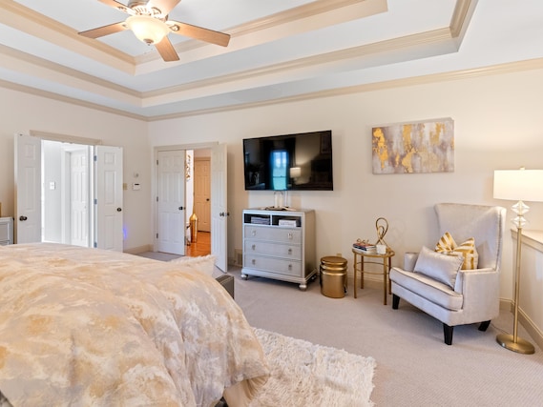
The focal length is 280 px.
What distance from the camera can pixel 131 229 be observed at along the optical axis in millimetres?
5393

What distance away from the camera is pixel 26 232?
3789 millimetres

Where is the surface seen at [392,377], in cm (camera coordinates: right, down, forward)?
(87, 125, 201)

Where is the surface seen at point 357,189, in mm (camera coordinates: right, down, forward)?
(1173, -197, 3840)

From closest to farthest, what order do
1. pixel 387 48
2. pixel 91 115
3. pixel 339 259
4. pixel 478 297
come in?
pixel 478 297
pixel 387 48
pixel 339 259
pixel 91 115

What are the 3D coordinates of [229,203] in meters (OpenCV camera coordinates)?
(-0.72, 0.00, 4.83)

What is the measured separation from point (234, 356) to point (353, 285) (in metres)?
2.81

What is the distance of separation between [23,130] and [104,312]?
14.6 feet

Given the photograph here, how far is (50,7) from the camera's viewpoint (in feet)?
8.73

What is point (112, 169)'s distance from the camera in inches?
195

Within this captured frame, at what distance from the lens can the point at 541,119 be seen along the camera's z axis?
294 cm

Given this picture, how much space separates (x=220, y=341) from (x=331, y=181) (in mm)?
2899

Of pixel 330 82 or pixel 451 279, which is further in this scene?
pixel 330 82

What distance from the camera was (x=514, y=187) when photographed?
236 cm

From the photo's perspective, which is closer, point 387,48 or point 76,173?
point 387,48

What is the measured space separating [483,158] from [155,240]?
5524mm

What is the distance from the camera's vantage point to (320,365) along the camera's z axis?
210 centimetres

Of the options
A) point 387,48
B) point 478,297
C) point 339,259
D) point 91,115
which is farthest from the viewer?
point 91,115

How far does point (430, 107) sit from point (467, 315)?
2.37 m

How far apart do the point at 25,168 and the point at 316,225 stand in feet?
13.3

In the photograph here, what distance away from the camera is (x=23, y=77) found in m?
3.56

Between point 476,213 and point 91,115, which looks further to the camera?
point 91,115

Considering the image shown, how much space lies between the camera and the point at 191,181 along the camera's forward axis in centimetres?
766
